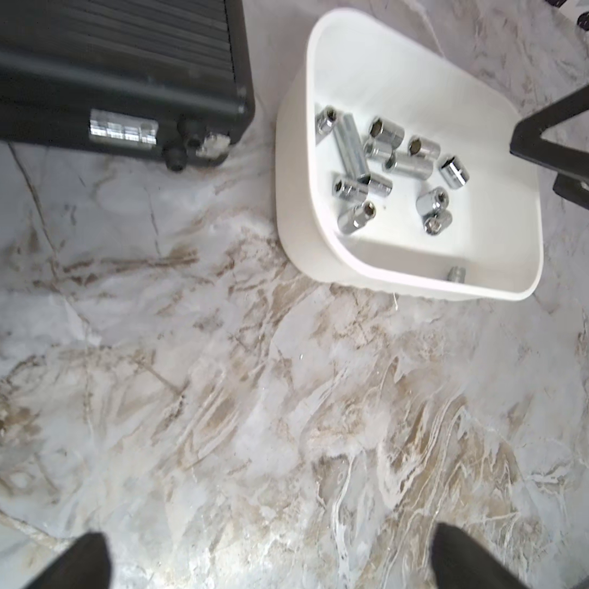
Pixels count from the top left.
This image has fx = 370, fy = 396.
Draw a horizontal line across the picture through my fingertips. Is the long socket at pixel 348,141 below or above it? above
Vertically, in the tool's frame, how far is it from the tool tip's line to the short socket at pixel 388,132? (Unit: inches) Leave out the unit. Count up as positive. 3.7
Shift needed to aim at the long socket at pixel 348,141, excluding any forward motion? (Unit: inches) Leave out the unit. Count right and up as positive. 2.4, 3.5
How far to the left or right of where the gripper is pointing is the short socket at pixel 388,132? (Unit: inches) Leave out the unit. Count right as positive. 3.9
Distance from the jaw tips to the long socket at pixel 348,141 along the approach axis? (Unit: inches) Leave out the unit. 10.5
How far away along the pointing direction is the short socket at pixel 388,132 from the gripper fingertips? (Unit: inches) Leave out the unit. 11.2
